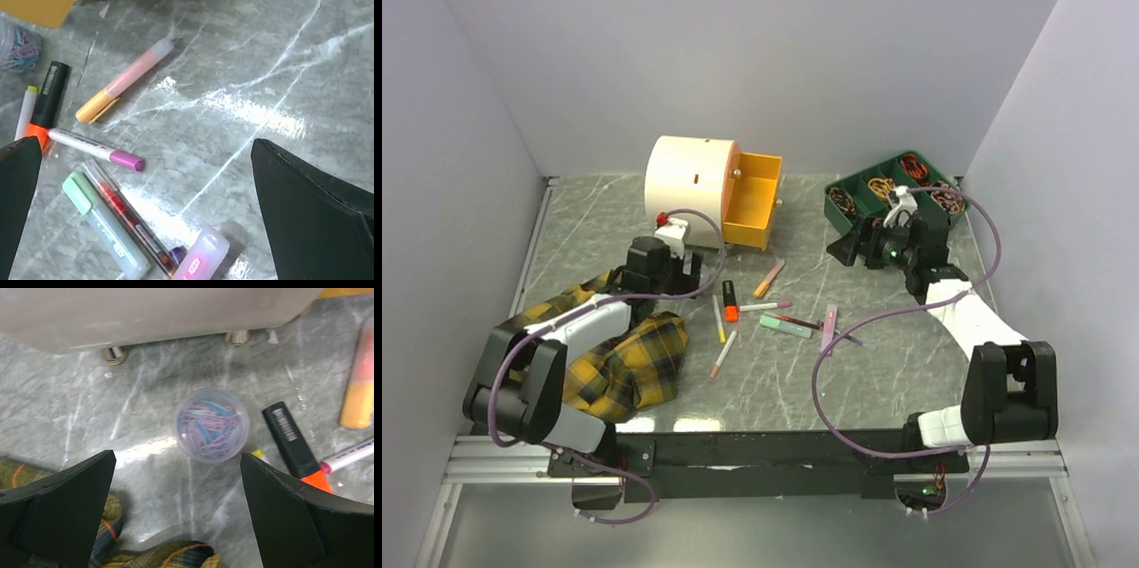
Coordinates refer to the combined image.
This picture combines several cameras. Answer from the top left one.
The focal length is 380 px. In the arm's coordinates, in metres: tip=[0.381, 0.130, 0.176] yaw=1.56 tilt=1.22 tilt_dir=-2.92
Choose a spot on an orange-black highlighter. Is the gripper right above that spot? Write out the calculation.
Orange-black highlighter: at (47, 98)
Where the gripper would land: (265, 176)
Gap right in the picture ≈ -0.223 m
Gap up in the picture ≈ 0.090 m
Picture right, in the arm's axes = (cos(yaw), sin(yaw)) = (cos(1.56), sin(1.56)) = (0.011, 1.000)
Picture up, in the arm's axes = (-sin(yaw), cos(yaw)) = (-1.000, 0.011)
Move = gap right × picture right + gap up × picture up = -0.223 × (0.011, 1.000) + 0.090 × (-1.000, 0.011) = (-0.092, -0.222) m
Target = tip + move = (0.381, 0.130) + (-0.092, -0.222) = (0.289, -0.092) m
Length of the move = √((-0.092)² + (-0.222)²) = 0.240 m
Lined up (within 0.02 m)? 0.240 ≥ 0.02, so no
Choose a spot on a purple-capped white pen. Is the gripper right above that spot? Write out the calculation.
Purple-capped white pen: at (97, 149)
Where the gripper would land: (265, 176)
Gap right in the picture ≈ -0.155 m
Gap up in the picture ≈ 0.030 m
Picture right, in the arm's axes = (cos(yaw), sin(yaw)) = (cos(1.56), sin(1.56)) = (0.011, 1.000)
Picture up, in the arm's axes = (-sin(yaw), cos(yaw)) = (-1.000, 0.011)
Move = gap right × picture right + gap up × picture up = -0.155 × (0.011, 1.000) + 0.030 × (-1.000, 0.011) = (-0.032, -0.155) m
Target = tip + move = (0.381, 0.130) + (-0.032, -0.155) = (0.349, -0.025) m
Length of the move = √((-0.032)² + (-0.155)²) = 0.158 m
Lined up (within 0.02 m)? 0.158 ≥ 0.02, so no
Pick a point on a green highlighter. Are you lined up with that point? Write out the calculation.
Green highlighter: at (104, 227)
Where the gripper would land: (265, 176)
Gap right in the picture ≈ -0.142 m
Gap up in the picture ≈ -0.040 m
Picture right, in the arm's axes = (cos(yaw), sin(yaw)) = (cos(1.56), sin(1.56)) = (0.011, 1.000)
Picture up, in the arm's axes = (-sin(yaw), cos(yaw)) = (-1.000, 0.011)
Move = gap right × picture right + gap up × picture up = -0.142 × (0.011, 1.000) + (-0.040) × (-1.000, 0.011) = (0.038, -0.142) m
Target = tip + move = (0.381, 0.130) + (0.038, -0.142) = (0.419, -0.012) m
Length of the move = √(0.038² + (-0.142)²) = 0.147 m
Lined up (within 0.02 m)? 0.147 ≥ 0.02, so no
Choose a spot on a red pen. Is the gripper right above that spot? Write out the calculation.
Red pen: at (130, 222)
Where the gripper would land: (265, 176)
Gap right in the picture ≈ -0.118 m
Gap up in the picture ≈ -0.035 m
Picture right, in the arm's axes = (cos(yaw), sin(yaw)) = (cos(1.56), sin(1.56)) = (0.011, 1.000)
Picture up, in the arm's axes = (-sin(yaw), cos(yaw)) = (-1.000, 0.011)
Move = gap right × picture right + gap up × picture up = -0.118 × (0.011, 1.000) + (-0.035) × (-1.000, 0.011) = (0.034, -0.118) m
Target = tip + move = (0.381, 0.130) + (0.034, -0.118) = (0.415, 0.012) m
Length of the move = √(0.034² + (-0.118)²) = 0.123 m
Lined up (within 0.02 m)? 0.123 ≥ 0.02, so no
